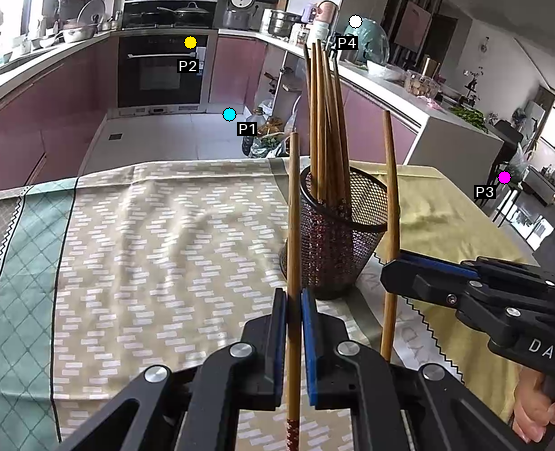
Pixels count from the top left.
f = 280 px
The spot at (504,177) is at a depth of one hundred seventy-five centimetres.
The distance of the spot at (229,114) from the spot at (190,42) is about seventy-nine centimetres.
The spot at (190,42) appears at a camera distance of one hundred eighty-one centimetres.
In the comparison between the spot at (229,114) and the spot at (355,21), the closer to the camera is the spot at (355,21).
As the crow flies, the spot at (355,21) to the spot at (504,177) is one hundred seventy-five centimetres.
